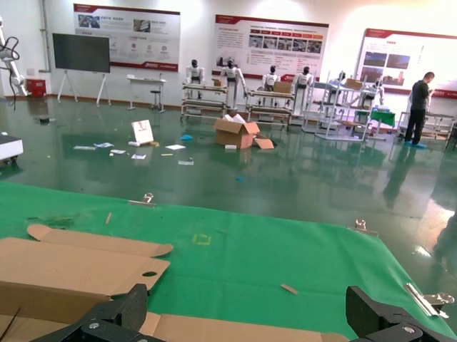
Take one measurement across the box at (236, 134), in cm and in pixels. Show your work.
Physical span ≈ 58.5 cm
Endpoints: (215, 132), (253, 136)
Span in pixels = √((253 - 215)² + (136 - 132)²) = 38 px
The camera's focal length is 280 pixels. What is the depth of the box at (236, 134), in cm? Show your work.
Distance = focal length × physical span / span in pixels = 280 × 58.5 / 38 = 431.1 cm
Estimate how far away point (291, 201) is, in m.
2.780
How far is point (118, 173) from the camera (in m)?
3.009
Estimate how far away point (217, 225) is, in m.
0.692
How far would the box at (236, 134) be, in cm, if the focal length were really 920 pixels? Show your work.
Distance = focal length × physical span / span in pixels = 920 × 58.5 / 38 = 1416.3 cm
